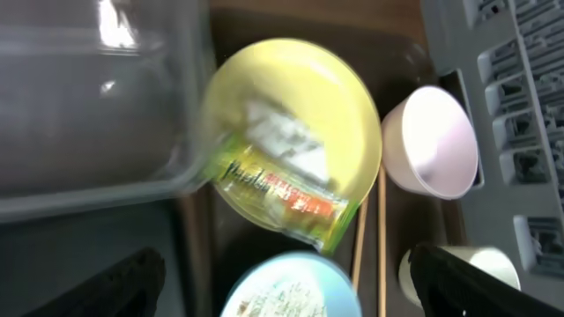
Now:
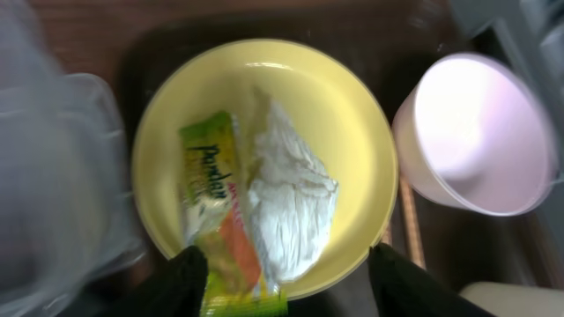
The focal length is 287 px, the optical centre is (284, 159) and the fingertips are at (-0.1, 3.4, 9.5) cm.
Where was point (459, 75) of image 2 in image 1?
[430, 102]
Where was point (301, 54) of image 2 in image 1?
[332, 61]
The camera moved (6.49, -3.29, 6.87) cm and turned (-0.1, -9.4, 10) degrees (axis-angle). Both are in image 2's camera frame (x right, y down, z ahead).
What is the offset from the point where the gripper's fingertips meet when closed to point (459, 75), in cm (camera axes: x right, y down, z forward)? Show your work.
Match in image 1: (430, 102)
Lens distortion: small
Without the rotation = (430, 102) rotated by (0.1, 9.4, -10) degrees = (481, 64)
Parallax in x = 481 − 459 = 22 px
Pixels from centre = 481 − 284 = 197 px
Depth = (focal length × move right − pixels from centre × move ahead) ÷ parallax = (287 × 6.49 − 197 × 6.87) ÷ 22 = (1862.63 − 1353.39) ÷ 22 = 509.24 ÷ 22 = 23.1 cm
Right of the camera ≈ 14.2 cm
Down from the camera ≈ -6.9 cm
From the fingertips = (right, down, depth) − fingertips = (14.2, -6.9, 23.1) − (-0.1, 3.4, 9.5) = (14.3, -10.3, 13.6) cm
Between the fingers? no
